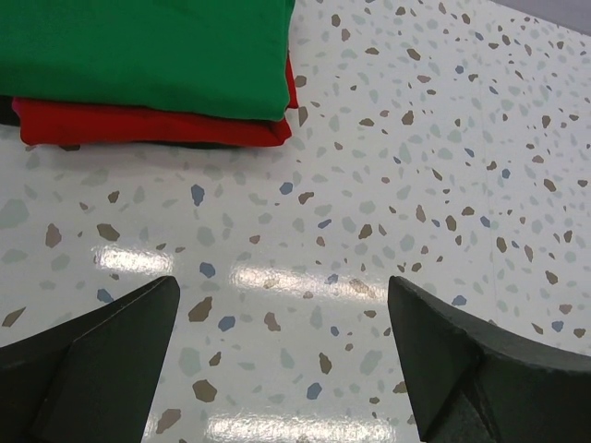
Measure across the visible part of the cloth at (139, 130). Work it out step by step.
True size ≈ 20.6 cm
Endpoints: (21, 121), (283, 141)
Apparent size = √((283 − 21)² + (141 − 121)²) = 263 px
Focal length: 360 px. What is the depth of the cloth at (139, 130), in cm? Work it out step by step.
Depth = focal length × true size / apparent size = 360 × 20.6 / 263 = 28.2 cm
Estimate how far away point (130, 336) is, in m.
0.105
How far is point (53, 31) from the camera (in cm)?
25.4
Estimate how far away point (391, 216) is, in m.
0.397
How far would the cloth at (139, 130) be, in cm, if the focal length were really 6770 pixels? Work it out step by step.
Depth = focal length × true size / apparent size = 6770 × 20.6 / 263 = 530.3 cm
